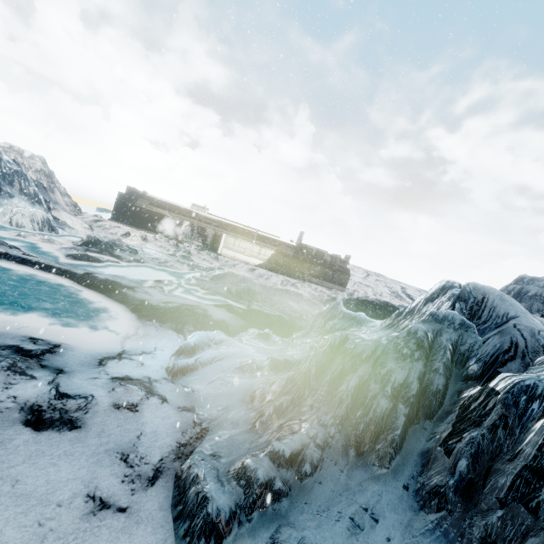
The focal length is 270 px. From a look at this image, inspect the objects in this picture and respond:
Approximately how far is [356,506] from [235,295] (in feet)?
53.0

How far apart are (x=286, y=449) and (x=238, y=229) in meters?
35.5

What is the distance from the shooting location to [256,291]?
2014cm

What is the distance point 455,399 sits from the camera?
463 centimetres

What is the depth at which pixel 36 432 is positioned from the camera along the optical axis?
15.6 ft

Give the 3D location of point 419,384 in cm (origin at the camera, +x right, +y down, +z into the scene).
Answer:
(260, 199, 480)

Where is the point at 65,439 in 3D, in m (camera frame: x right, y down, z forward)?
(-3.65, 2.96, 4.80)

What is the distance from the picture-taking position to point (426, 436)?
4316 millimetres

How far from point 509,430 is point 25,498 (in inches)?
263

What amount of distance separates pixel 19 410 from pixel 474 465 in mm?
7463

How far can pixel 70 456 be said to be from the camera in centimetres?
456

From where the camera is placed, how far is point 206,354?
8734mm

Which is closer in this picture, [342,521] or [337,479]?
[342,521]

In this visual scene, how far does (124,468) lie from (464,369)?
624 cm

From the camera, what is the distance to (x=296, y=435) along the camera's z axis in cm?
463

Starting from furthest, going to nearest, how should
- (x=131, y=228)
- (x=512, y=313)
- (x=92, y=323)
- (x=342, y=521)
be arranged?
(x=131, y=228) > (x=92, y=323) > (x=512, y=313) > (x=342, y=521)

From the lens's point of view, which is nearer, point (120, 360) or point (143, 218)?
point (120, 360)

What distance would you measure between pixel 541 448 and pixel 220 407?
18.6 ft

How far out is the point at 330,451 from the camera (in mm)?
4379

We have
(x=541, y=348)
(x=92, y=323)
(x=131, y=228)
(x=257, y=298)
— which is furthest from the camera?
(x=131, y=228)

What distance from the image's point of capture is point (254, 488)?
3969mm

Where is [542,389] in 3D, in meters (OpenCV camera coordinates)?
(3.56, 1.55, 3.57)

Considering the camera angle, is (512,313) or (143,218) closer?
(512,313)
